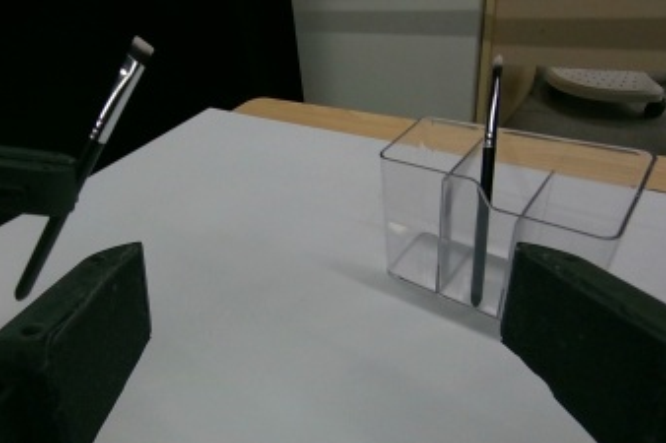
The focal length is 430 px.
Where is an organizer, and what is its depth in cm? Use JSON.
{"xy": [568, 182], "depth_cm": 24.7}
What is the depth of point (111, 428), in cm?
26.2
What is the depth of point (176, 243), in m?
0.398
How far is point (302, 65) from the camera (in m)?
1.774
